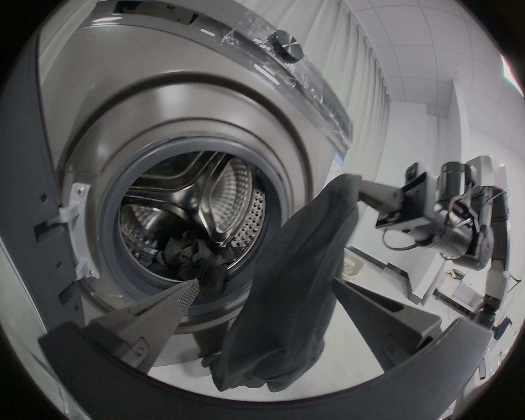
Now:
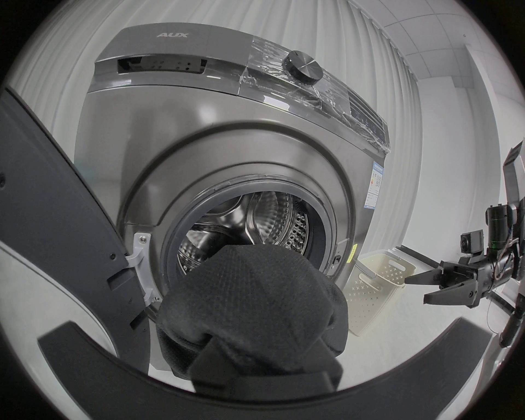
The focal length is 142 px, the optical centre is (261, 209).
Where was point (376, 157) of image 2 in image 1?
[338, 149]
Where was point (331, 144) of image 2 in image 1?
[298, 122]
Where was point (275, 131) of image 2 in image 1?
[245, 95]
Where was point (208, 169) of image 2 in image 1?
[167, 117]
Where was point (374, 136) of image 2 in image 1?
[339, 128]
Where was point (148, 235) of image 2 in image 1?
[88, 186]
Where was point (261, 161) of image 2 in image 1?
[225, 121]
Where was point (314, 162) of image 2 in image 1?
[279, 137]
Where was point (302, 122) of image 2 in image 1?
[273, 93]
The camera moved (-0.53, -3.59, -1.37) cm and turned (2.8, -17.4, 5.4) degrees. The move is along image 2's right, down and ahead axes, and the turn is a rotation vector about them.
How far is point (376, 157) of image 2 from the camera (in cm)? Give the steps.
In image 1: (338, 149)
Lens distortion: too large to triangulate
Depth by eye ~ 25.9 cm
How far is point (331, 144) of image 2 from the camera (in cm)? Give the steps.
In image 1: (298, 122)
Lens distortion: too large to triangulate
Depth by eye ~ 20.3 cm
